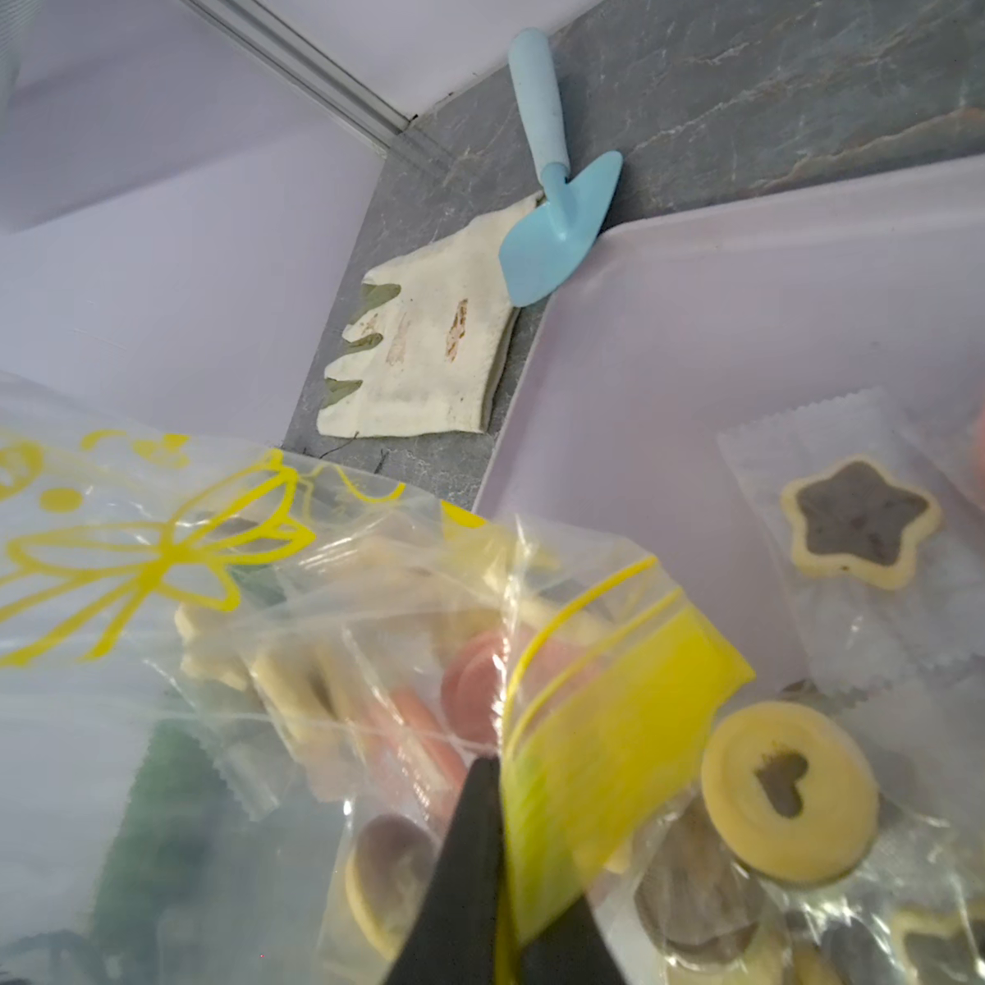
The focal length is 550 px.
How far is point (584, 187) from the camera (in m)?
0.264
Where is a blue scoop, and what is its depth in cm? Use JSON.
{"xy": [546, 248], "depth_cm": 26.3}
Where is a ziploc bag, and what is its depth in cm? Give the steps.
Pixel: (967, 607)
Edges: (836, 398), (942, 664)
Apparent size = sqrt((942 - 836)^2 + (664 - 398)^2) = 286 px
Real size: about 6.4 cm
Depth = focal length * real size / apparent size = 550 * 6.4 / 286 = 12.3 cm
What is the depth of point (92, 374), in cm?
54.7
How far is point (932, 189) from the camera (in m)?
0.138
